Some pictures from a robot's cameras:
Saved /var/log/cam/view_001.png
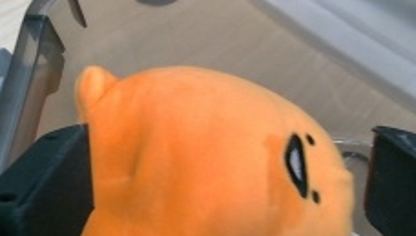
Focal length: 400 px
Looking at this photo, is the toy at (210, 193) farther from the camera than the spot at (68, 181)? Yes.
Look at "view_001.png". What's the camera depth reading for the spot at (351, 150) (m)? About 0.287 meters.
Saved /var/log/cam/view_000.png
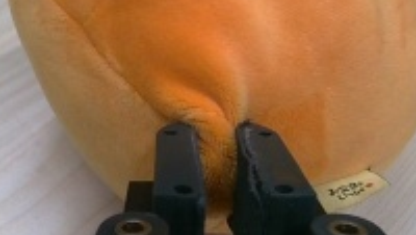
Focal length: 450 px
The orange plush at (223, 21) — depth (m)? About 0.096 meters.
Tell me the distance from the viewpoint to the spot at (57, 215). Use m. About 0.162 meters.
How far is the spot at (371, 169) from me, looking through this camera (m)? About 0.127 meters.
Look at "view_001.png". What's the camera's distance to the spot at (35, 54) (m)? About 0.162 meters.
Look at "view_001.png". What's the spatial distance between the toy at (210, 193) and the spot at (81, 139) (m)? About 0.067 meters.
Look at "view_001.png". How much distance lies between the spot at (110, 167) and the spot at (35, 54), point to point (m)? About 0.056 meters.
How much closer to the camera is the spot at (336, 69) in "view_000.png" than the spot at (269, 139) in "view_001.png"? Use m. 0.059 meters.
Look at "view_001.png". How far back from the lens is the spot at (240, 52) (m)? About 0.326 meters.
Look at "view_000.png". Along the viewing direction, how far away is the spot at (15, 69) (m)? About 0.203 meters.
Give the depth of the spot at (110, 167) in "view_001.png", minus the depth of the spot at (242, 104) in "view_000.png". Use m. 0.062 meters.
